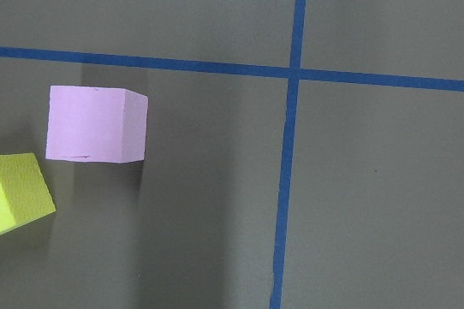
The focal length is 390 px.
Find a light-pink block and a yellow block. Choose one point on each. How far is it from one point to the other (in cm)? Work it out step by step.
Light-pink block: at (95, 125), depth ≈ 31.6 cm
Yellow block: at (4, 195), depth ≈ 32.0 cm
Gap in the image plane ≈ 9.5 cm
Depth gap = 32.0 - 31.6 = 0.4 cm
Total distance = √(gap in the image plane² + depth gap²) = √(9.5² + 0.4²) = 9.5 cm
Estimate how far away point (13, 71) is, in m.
0.385
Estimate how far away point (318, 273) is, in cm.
36.2
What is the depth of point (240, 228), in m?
0.368
